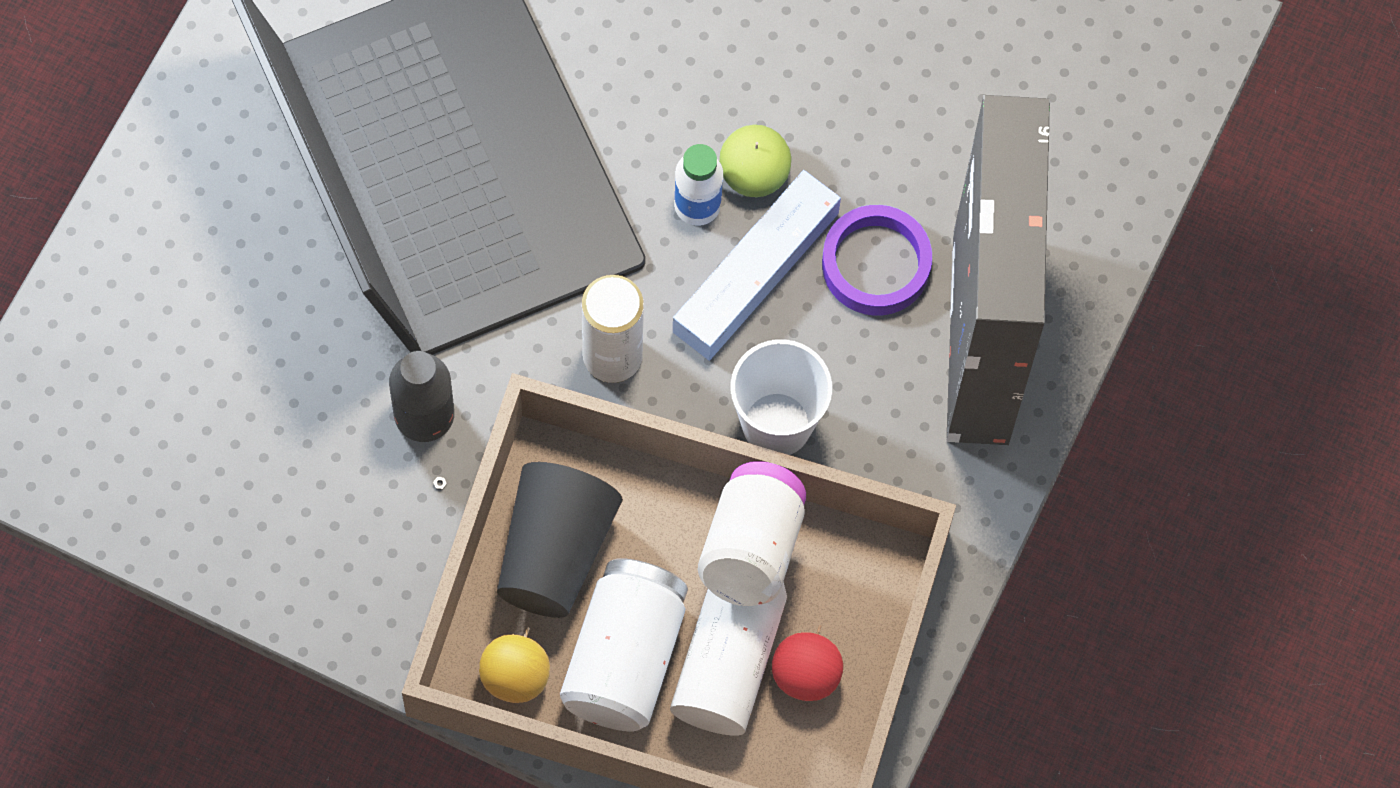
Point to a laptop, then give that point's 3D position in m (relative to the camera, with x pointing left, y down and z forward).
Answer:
[448,163], at (0.226, -0.207, 3.550)

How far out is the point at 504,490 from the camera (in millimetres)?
3458

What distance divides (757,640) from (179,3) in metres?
1.439

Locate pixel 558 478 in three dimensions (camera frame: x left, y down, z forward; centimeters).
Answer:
(12.1, 7.2, 336.9)

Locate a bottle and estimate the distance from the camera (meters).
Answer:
(698, 185), 3.474 meters

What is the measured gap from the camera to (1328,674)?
423.2 centimetres

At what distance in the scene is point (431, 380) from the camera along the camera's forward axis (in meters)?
3.375

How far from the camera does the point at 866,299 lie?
3503 millimetres

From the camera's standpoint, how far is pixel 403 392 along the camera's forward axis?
3390 mm

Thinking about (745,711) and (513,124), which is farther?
(513,124)

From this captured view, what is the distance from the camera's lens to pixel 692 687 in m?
3.338

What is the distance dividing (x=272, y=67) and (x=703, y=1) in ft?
1.491

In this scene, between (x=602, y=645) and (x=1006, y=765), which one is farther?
(x=1006, y=765)

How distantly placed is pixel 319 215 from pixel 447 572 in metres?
0.386

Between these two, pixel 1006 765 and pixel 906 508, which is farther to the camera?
pixel 1006 765

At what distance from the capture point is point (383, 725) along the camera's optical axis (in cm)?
419.1

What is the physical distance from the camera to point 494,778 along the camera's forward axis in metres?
4.174

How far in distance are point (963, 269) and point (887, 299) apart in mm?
132

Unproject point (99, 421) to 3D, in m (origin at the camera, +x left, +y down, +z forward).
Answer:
(0.528, 0.024, 3.475)
